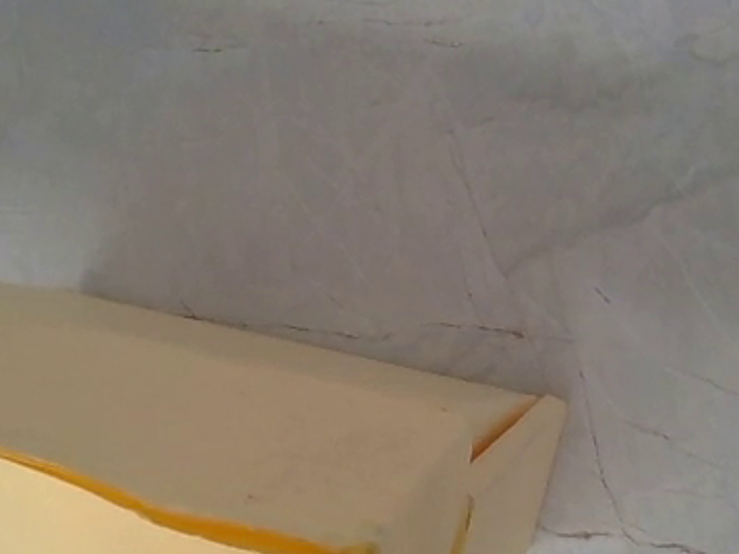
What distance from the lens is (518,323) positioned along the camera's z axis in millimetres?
213

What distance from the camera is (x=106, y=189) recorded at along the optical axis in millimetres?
257

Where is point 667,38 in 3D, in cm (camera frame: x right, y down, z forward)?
(7.5, -6.0, 20.9)

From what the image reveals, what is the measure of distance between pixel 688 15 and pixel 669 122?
1.08 inches

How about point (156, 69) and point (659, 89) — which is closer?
point (659, 89)

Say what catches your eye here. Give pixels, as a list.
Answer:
- box (145, 445)

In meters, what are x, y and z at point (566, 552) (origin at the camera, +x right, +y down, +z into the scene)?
(0.050, 0.071, 0.202)

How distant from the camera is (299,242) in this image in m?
0.23

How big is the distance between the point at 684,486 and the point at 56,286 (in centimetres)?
19.4

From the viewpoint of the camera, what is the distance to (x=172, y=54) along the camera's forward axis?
0.26 metres

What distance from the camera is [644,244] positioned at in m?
0.20

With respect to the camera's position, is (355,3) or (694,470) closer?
(694,470)

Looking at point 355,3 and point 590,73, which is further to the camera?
point 355,3

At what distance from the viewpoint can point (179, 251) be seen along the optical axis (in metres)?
0.25

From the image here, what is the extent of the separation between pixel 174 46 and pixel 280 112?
0.04 metres

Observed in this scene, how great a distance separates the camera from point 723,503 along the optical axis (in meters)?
0.19

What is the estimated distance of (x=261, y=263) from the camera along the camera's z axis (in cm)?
23.8

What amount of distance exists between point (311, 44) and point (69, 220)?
0.09m
